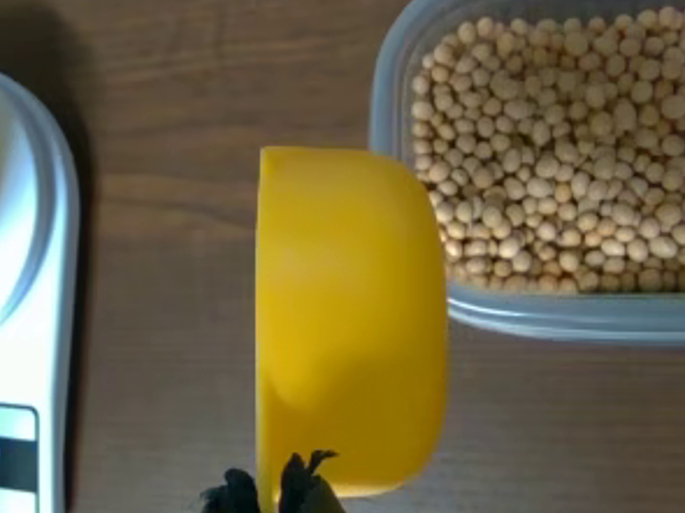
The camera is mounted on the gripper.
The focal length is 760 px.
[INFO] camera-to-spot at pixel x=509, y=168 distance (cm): 25.6
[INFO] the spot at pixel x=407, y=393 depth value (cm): 11.0
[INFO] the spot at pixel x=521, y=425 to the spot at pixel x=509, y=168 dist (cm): 10.2
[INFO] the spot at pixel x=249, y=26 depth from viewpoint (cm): 34.2
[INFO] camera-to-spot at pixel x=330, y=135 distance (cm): 32.7
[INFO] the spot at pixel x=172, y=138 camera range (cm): 34.3
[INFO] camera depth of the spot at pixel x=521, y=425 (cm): 29.6
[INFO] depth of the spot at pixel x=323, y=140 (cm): 32.7
